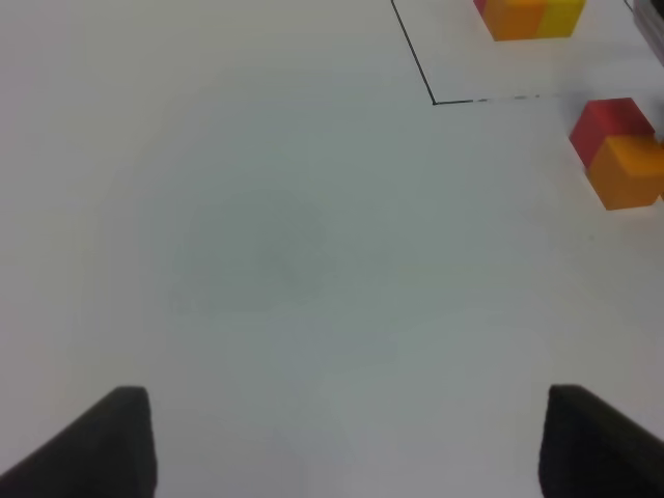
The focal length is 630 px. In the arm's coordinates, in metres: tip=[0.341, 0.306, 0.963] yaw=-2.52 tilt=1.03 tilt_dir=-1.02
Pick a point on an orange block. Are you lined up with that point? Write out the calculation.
Orange block: at (626, 175)
Going straight down, the gripper lands: below the image
Gap right in the image ≈ 0.227 m
Gap up in the image ≈ 0.259 m
Image right, in the arm's axes = (cos(yaw), sin(yaw)) = (cos(-2.52), sin(-2.52)) = (-0.813, -0.582)
Image up, in the arm's axes = (-sin(yaw), cos(yaw)) = (0.582, -0.813)
Move = gap right · image right + gap up · image up = 0.227 · (-0.813, -0.582) + 0.259 · (0.582, -0.813) = (-0.034, -0.343) m
Target = tip + move = (0.341, 0.306) + (-0.034, -0.343) = (0.307, -0.037) m
Distance to move = √((-0.034)² + (-0.343)²) = 0.345 m
Lined up (within 0.02 m)? 0.345 ≥ 0.02, so no
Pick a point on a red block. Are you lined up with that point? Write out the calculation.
Red block: at (614, 116)
Going straight down, the gripper lands: below the image
Gap right in the image ≈ 0.234 m
Gap up in the image ≈ 0.317 m
Image right, in the arm's axes = (cos(yaw), sin(yaw)) = (cos(-2.52), sin(-2.52)) = (-0.813, -0.582)
Image up, in the arm's axes = (-sin(yaw), cos(yaw)) = (0.582, -0.813)
Move = gap right · image right + gap up · image up = 0.234 · (-0.813, -0.582) + 0.317 · (0.582, -0.813) = (-0.006, -0.394) m
Target = tip + move = (0.341, 0.306) + (-0.006, -0.394) = (0.335, -0.088) m
Distance to move = √((-0.006)² + (-0.394)²) = 0.394 m
Lined up (within 0.02 m)? 0.394 ≥ 0.02, so no
